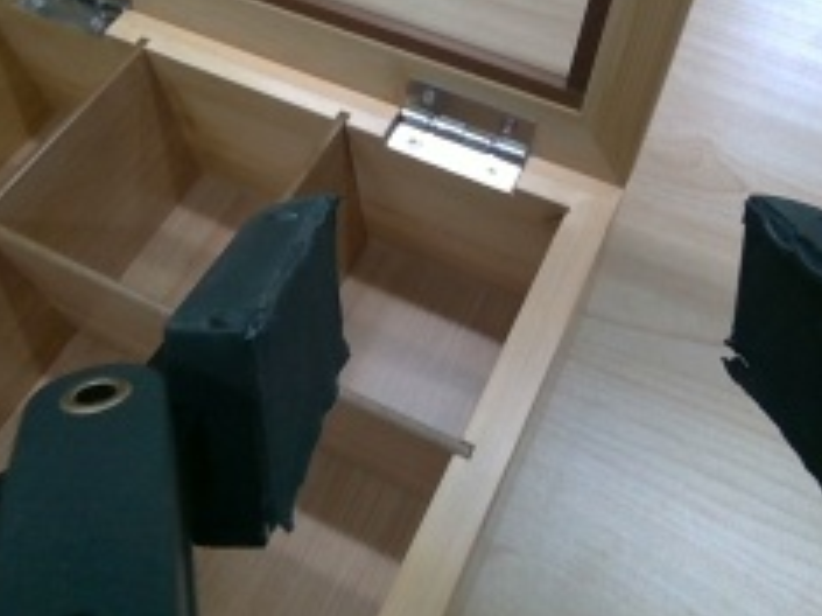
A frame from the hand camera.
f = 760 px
[request] Hey, how wide's the hinge near x=449, y=131?
A: 3.5 centimeters B: 5.9 centimeters C: 2.1 centimeters
[reply] C: 2.1 centimeters
[request] What's the camera depth reading for the hinge near x=449, y=131?
A: 21.2 centimeters B: 14.0 centimeters C: 32.2 centimeters
[reply] A: 21.2 centimeters
[request] What is the real-world size of the hinge near x=449, y=131 at its longest?
A: 3.8 centimeters B: 5.7 centimeters
[reply] A: 3.8 centimeters
